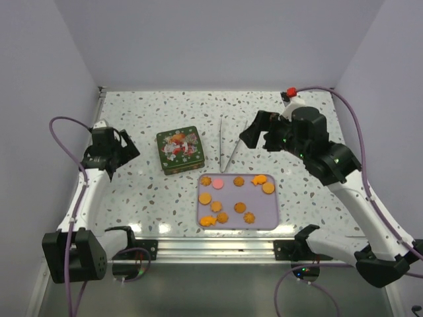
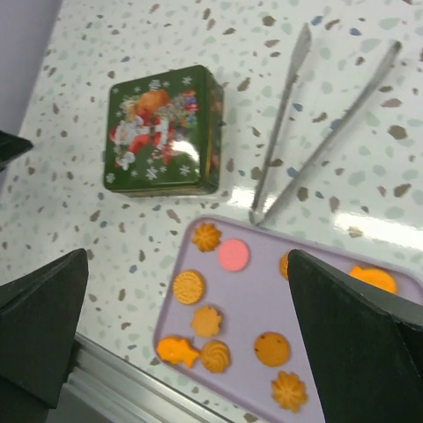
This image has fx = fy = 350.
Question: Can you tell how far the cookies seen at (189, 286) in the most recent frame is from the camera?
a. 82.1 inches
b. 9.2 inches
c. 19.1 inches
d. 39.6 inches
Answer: c

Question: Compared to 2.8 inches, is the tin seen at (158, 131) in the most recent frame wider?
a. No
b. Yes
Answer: b

